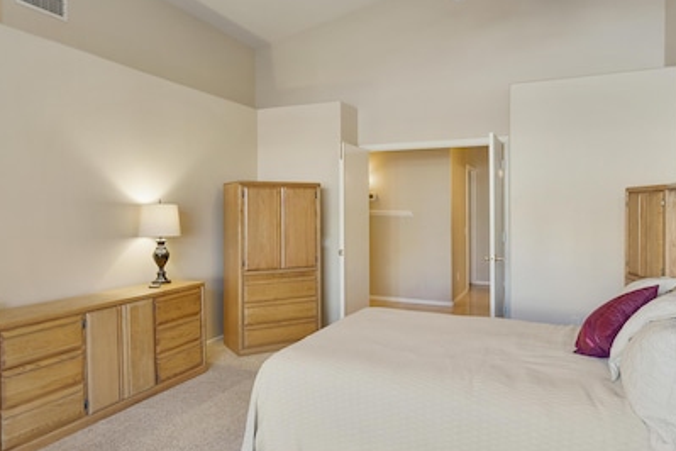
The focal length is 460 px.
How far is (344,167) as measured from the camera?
191 inches

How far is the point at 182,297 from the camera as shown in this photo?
3638 millimetres

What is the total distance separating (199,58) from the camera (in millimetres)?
5119

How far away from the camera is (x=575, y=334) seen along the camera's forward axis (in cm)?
266

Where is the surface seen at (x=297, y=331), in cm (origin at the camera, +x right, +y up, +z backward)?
(-40, -106, -458)

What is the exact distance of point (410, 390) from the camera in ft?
6.32

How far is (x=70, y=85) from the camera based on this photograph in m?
3.29

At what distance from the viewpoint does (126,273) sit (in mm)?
3752

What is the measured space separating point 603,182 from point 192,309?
11.8 feet

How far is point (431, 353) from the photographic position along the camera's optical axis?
2.30 metres

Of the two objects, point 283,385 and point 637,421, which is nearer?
point 637,421

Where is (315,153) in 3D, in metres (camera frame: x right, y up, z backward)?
(-0.24, 0.79, -5.22)

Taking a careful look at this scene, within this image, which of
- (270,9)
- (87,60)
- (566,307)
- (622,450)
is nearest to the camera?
(622,450)

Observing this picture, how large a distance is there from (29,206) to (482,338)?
2956 mm

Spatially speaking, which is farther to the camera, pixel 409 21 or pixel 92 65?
pixel 409 21

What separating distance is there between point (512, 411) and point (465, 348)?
0.64 meters

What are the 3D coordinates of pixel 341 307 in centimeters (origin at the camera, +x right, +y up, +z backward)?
(4, -88, -491)

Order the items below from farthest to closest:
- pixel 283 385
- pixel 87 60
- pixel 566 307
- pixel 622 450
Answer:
pixel 566 307
pixel 87 60
pixel 283 385
pixel 622 450

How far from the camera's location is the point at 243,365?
403cm

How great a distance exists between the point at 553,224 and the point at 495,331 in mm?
1795

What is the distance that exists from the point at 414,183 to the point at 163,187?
406cm

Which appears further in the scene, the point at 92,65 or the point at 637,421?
the point at 92,65

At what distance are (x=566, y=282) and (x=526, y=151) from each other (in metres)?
1.20
